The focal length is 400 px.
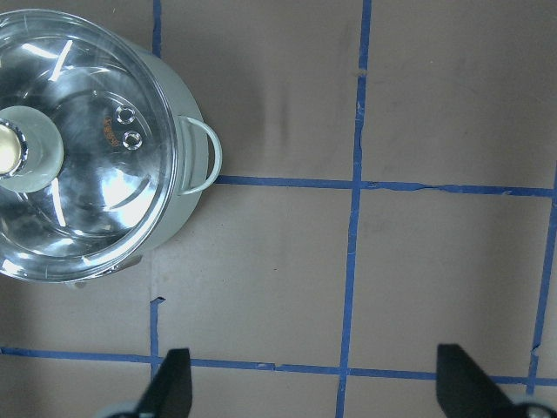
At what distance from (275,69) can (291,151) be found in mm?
97

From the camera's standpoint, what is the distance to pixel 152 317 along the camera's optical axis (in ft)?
1.700

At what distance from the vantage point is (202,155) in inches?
16.32

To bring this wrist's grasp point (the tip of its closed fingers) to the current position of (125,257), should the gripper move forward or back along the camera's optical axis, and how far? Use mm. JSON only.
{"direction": "forward", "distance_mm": 208}

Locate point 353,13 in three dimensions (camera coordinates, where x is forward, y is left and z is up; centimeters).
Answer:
(45.9, -8.3, 22.2)

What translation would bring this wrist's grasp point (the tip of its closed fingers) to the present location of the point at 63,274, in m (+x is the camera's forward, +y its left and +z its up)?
(0.222, 0.216, -0.004)

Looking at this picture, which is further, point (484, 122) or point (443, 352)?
point (484, 122)

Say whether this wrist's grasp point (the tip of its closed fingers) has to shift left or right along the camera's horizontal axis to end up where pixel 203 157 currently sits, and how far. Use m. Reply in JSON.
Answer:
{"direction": "left", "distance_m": 0.091}

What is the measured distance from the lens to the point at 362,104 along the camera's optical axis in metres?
0.472

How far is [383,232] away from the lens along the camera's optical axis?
0.490 m

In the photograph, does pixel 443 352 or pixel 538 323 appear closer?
pixel 443 352

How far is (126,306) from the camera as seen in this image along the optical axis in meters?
0.518

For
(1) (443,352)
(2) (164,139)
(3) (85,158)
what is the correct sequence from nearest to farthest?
(1) (443,352), (2) (164,139), (3) (85,158)

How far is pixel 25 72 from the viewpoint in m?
0.406

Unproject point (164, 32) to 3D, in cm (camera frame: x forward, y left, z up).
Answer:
(47.2, 13.5, 20.6)

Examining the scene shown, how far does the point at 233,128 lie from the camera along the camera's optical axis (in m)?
0.482

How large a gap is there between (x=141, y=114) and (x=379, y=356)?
0.403 m

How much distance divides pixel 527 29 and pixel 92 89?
0.488 m

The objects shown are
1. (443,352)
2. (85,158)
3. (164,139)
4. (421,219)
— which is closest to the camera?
(443,352)

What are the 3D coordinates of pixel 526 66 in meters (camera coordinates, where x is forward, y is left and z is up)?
(0.458, -0.280, 0.162)

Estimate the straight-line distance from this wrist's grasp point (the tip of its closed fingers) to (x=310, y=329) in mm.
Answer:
363

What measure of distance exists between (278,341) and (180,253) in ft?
0.547

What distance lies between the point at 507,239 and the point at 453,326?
125mm

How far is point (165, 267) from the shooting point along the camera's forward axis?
0.509 meters

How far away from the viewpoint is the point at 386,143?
18.76 inches

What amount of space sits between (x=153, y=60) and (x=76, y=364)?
16.01 inches

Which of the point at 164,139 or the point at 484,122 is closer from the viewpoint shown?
the point at 164,139
